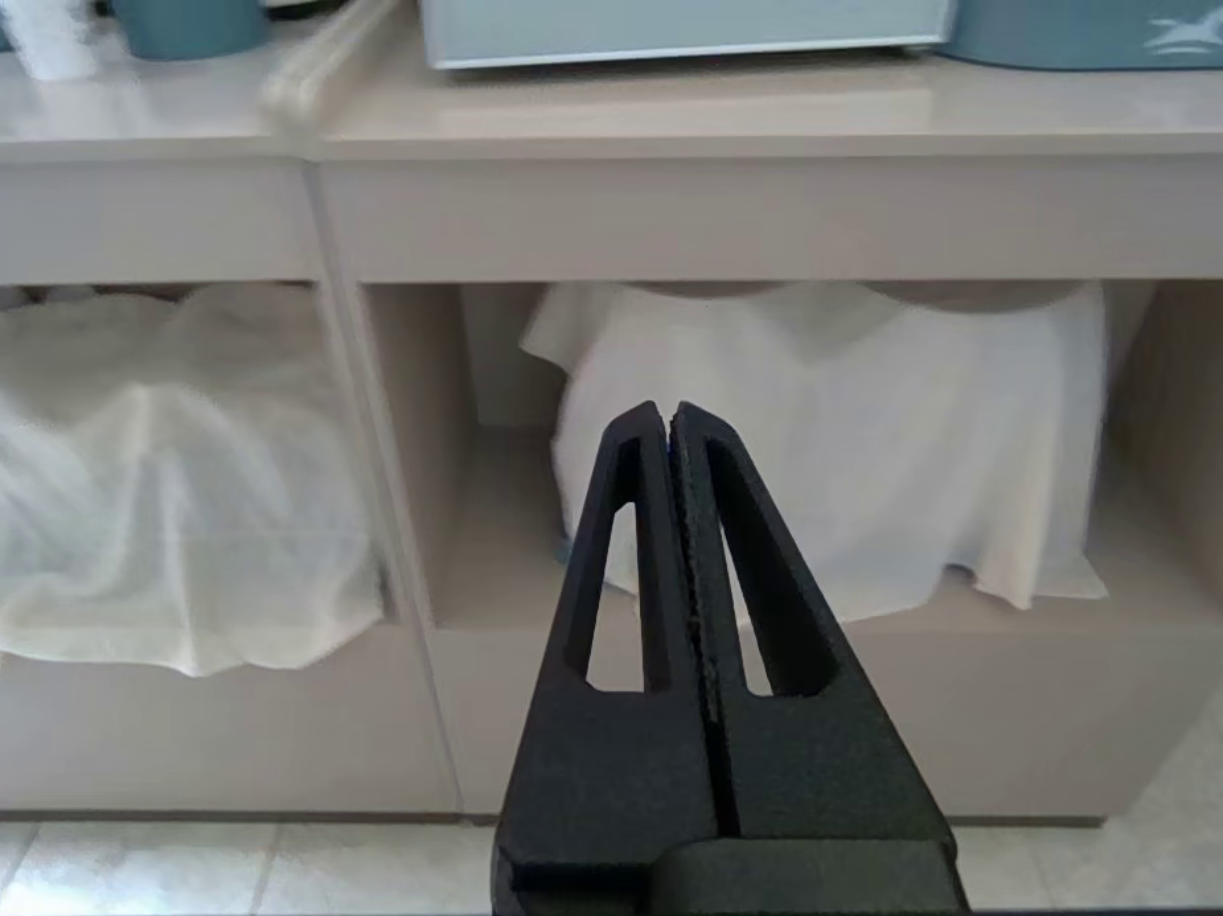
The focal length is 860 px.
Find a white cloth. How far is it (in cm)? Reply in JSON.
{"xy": [56, 491], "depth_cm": 85.4}
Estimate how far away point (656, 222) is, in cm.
57.6
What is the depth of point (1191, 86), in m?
0.601
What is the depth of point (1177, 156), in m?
0.541
